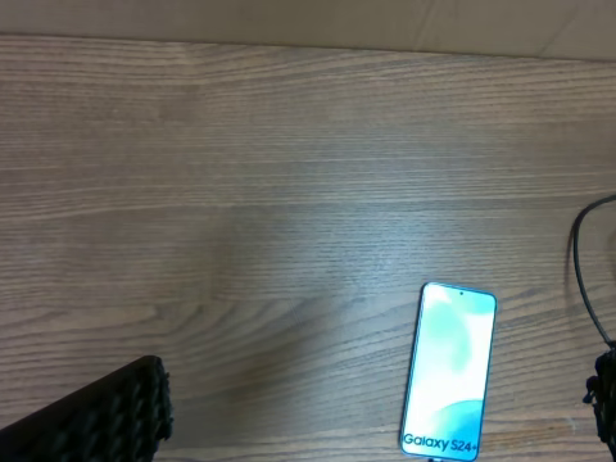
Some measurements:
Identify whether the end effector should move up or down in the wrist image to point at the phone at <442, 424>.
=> Down
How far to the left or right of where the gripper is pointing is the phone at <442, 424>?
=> 6.6 cm to the right
